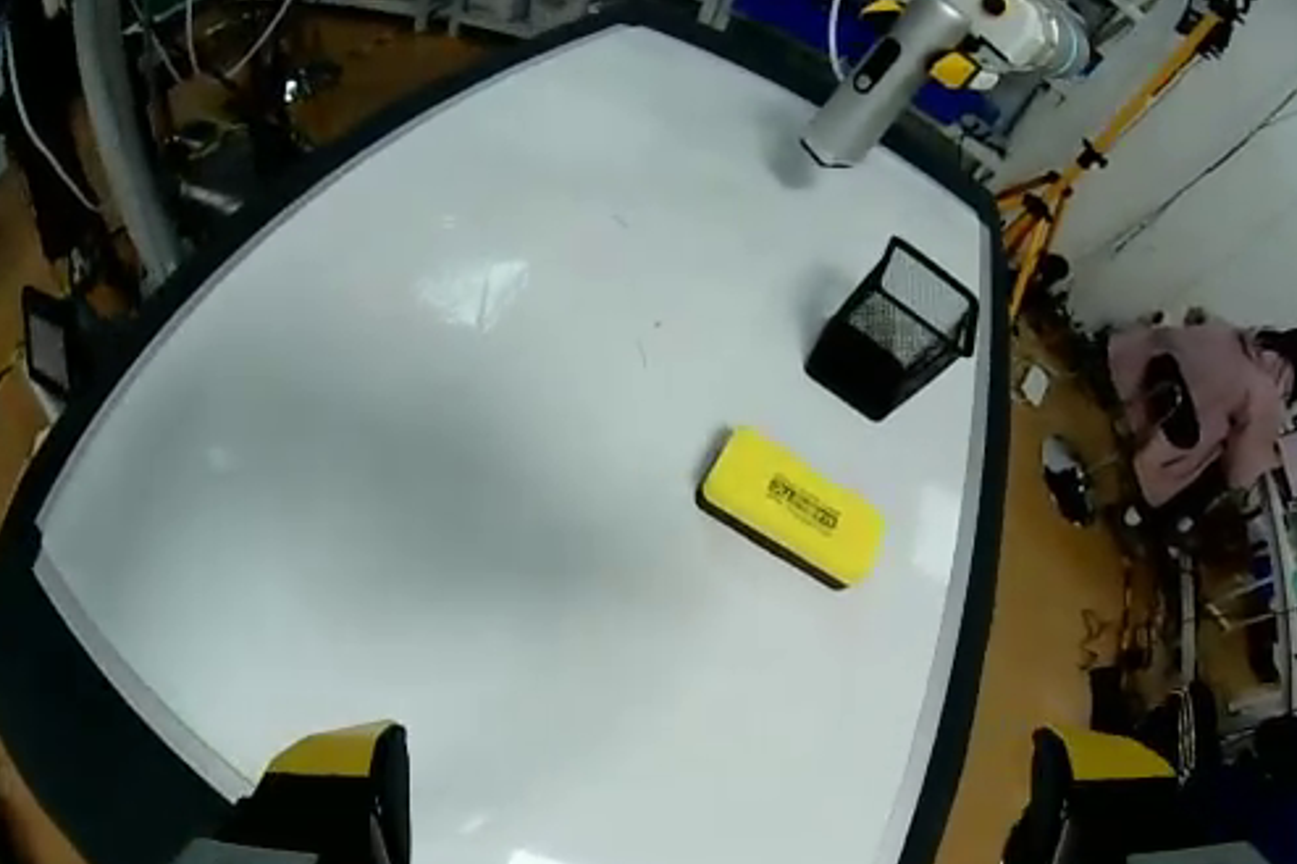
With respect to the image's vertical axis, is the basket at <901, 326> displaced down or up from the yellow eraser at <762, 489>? up
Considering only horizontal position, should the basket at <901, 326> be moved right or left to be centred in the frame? left
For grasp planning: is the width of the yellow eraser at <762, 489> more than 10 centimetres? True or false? false
